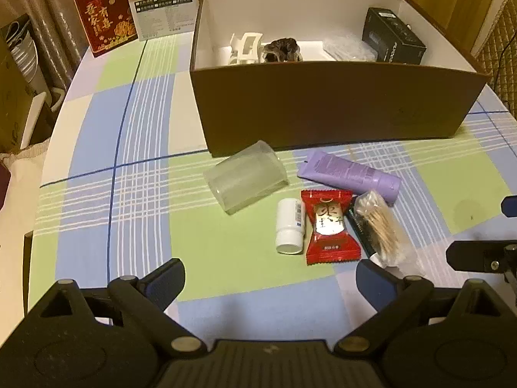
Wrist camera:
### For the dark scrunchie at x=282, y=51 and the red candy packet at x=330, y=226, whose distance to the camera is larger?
dark scrunchie

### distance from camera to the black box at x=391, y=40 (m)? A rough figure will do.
0.34

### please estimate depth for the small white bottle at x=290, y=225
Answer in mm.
245

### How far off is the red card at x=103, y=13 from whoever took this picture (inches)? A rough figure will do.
14

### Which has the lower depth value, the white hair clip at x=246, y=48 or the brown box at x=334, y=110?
brown box

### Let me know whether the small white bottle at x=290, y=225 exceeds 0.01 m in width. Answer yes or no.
Yes

